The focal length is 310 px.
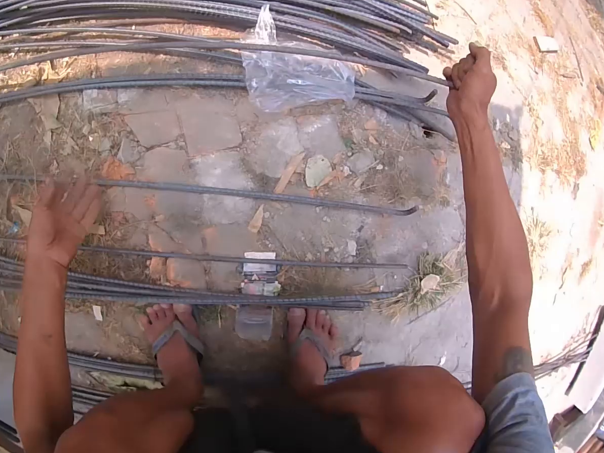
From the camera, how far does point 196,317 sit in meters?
0.554

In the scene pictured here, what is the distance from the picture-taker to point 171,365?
47.9cm

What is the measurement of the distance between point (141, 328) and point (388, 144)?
60.9 centimetres

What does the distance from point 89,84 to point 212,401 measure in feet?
2.307

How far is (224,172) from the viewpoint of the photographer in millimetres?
523

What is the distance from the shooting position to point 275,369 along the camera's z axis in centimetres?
61.4

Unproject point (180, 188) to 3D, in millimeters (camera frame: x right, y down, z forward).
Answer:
(-210, -67, 509)

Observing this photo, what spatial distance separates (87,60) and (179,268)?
45.3 cm

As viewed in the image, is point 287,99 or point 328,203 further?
point 328,203

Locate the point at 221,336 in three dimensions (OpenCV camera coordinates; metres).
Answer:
(-0.156, 0.223, 0.584)

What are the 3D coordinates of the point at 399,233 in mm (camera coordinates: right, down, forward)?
(203, 14, 626)

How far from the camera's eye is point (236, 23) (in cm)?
45.7

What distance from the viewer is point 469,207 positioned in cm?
38.3

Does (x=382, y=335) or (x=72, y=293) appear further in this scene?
(x=382, y=335)

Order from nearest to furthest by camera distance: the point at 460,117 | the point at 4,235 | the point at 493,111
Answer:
the point at 460,117
the point at 4,235
the point at 493,111

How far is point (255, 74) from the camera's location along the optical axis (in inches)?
17.98

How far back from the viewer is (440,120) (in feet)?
1.945

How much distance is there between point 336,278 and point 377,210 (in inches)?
6.15

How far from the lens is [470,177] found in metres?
0.380

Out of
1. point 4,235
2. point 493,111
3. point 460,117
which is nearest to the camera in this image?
point 460,117

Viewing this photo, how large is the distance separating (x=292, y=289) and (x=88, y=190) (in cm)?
40.1

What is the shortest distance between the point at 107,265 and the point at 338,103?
0.536m

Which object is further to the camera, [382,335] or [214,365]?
[382,335]
